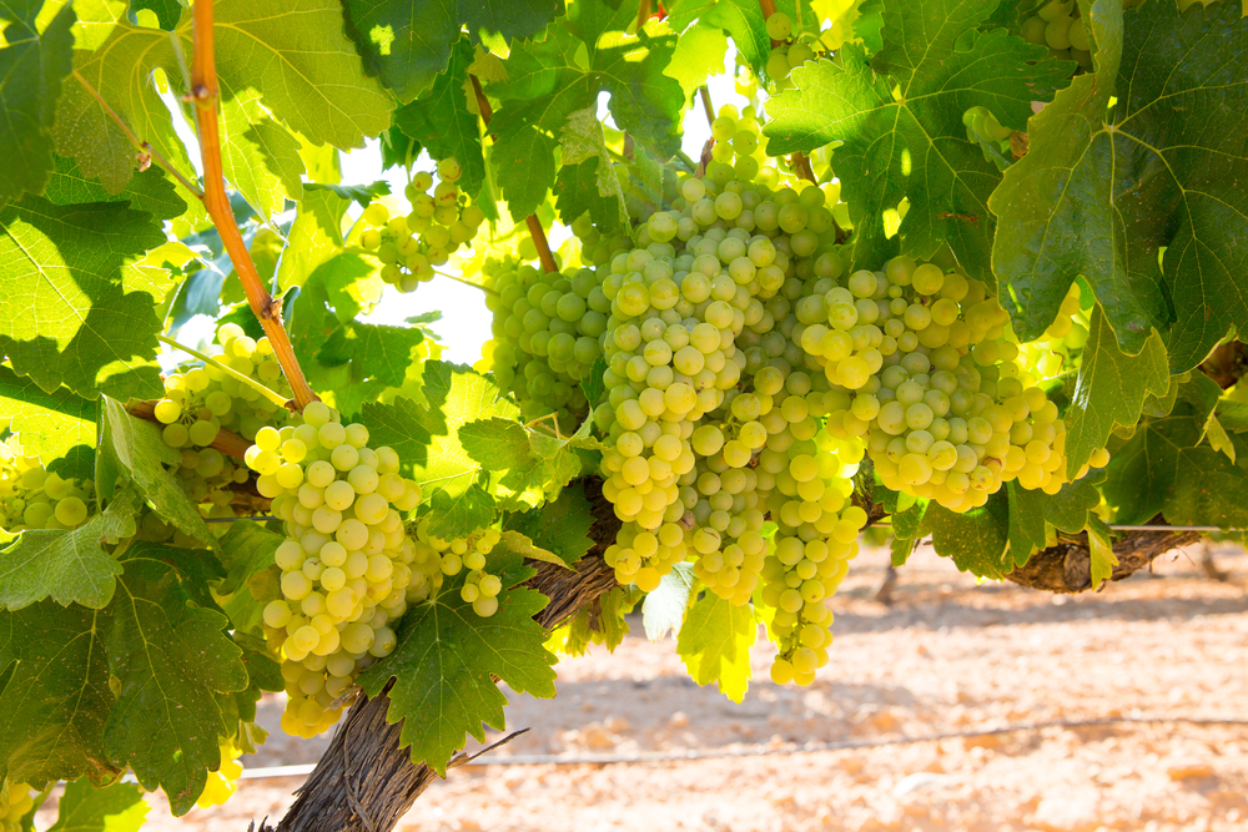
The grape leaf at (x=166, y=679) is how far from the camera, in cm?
67.3 centimeters
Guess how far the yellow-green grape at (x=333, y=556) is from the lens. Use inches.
24.1 inches
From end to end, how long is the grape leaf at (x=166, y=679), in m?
0.160 meters
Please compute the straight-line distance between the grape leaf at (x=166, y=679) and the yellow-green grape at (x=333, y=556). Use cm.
15.3 centimeters
